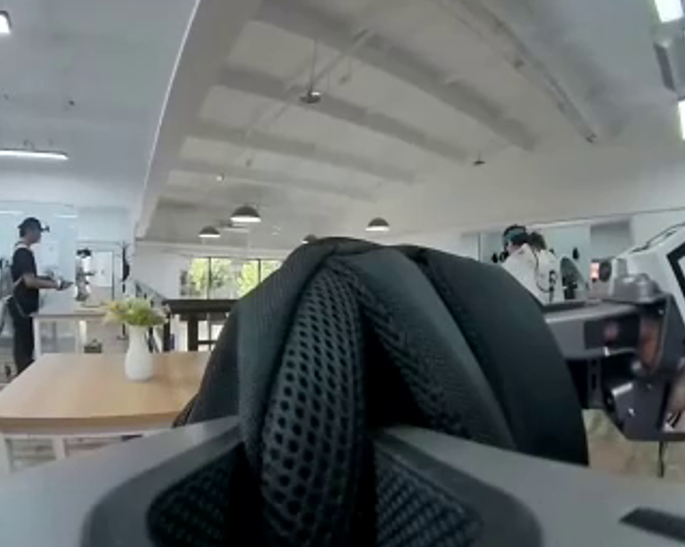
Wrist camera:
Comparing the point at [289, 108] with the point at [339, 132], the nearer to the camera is the point at [289, 108].
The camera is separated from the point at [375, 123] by 17ft.
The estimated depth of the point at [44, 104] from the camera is 11ft.
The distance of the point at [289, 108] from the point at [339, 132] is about 4ft.
